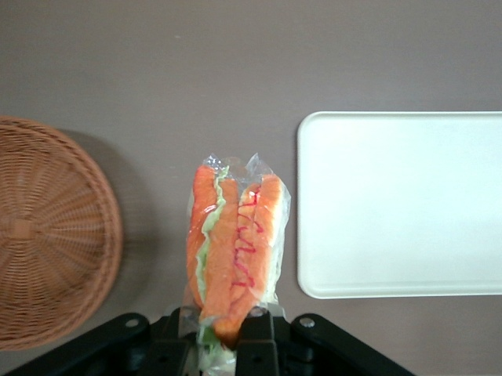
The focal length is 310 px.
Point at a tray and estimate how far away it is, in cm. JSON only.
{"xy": [400, 188], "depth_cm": 44.0}
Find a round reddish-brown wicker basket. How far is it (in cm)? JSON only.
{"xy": [61, 226], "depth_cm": 41.3}
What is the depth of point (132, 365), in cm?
10.5
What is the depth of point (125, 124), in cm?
42.7
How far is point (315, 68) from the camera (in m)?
0.43
